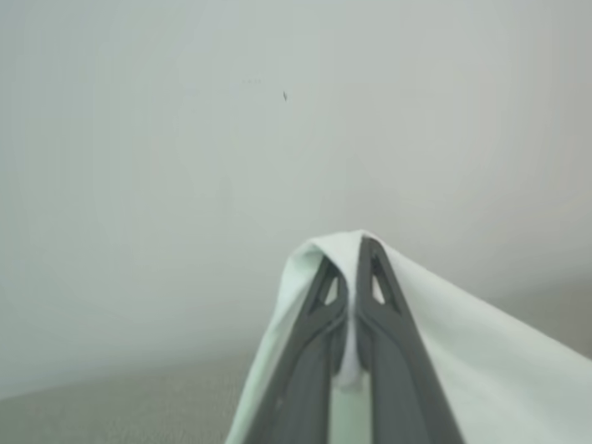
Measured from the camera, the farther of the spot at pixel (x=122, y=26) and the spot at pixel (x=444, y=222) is the spot at pixel (x=444, y=222).
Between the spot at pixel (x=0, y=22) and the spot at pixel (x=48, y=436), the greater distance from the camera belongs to the spot at pixel (x=0, y=22).
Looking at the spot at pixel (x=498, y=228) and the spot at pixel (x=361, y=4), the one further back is the spot at pixel (x=498, y=228).
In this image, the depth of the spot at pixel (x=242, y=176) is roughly 538 mm.
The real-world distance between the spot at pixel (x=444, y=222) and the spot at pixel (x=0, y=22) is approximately 590 mm.
